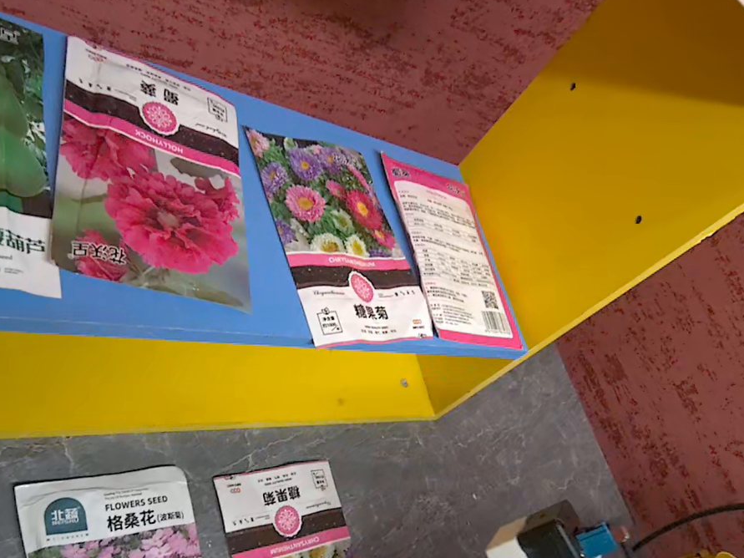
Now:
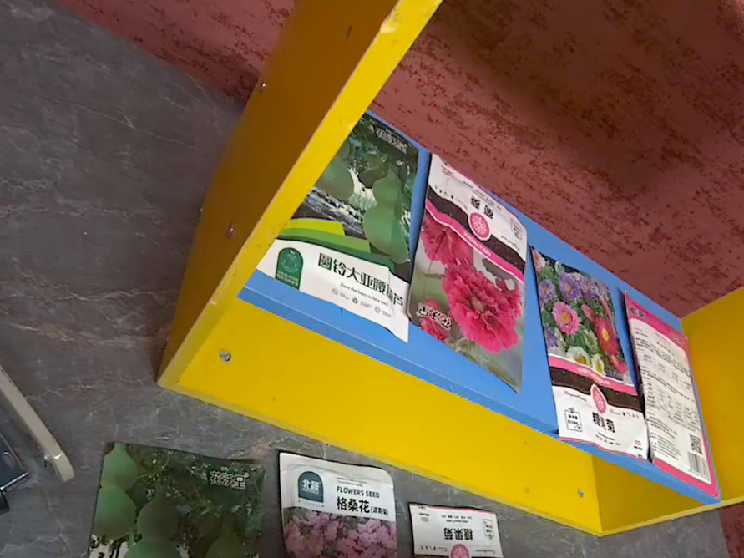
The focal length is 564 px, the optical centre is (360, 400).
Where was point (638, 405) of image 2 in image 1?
[414, 279]
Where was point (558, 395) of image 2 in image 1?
[306, 299]
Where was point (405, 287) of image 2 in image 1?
[44, 226]
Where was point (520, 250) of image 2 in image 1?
[228, 135]
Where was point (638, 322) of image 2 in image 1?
[403, 184]
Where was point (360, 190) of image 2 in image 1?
out of view
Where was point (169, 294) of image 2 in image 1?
out of view
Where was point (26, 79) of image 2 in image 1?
out of view
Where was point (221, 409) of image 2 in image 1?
out of view
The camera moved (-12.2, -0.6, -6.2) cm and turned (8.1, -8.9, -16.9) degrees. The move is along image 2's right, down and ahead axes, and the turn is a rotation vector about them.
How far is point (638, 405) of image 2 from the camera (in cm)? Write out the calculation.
Match in image 1: (414, 279)
Lens distortion: small, but non-square pixels can throw off triangulation
Depth ≈ 50.1 cm
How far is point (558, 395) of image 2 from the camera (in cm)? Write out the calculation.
Match in image 1: (306, 299)
Lens distortion: small
Corrected for the turn = (306, 299) rotated by (-8.1, 8.9, 16.9) degrees = (412, 380)
Parallax in x = 412 - 558 = -146 px
Pixels from centre = 412 - 360 = 52 px
Depth = (focal length · move right - pixels from centre · move ahead) / parallax = (564 · (-12.2) - 52 · (-6.2)) / (-146) = (-6880.8 - (-322.4)) / (-146) = -6558.4 / (-146) = 44.9 cm
